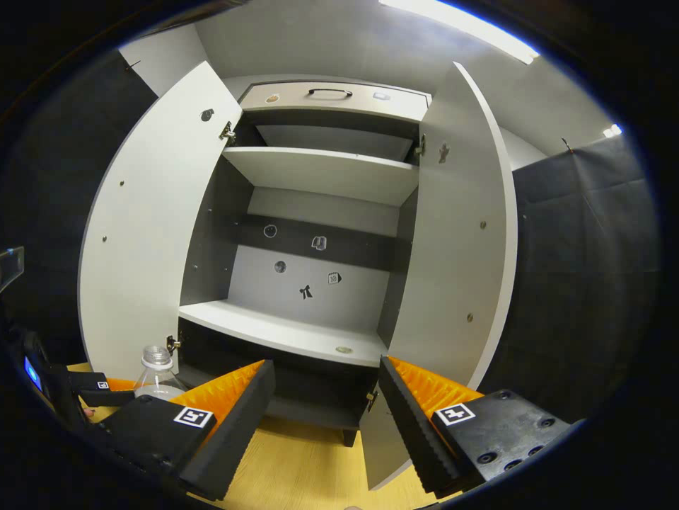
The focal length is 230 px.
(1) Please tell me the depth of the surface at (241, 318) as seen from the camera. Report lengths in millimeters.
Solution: 484 mm
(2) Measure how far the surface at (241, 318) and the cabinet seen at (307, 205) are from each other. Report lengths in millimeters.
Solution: 407 mm
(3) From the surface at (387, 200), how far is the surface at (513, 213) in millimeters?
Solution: 500 mm
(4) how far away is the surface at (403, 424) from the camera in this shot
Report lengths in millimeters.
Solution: 79 mm
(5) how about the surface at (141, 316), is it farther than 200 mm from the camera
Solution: Yes
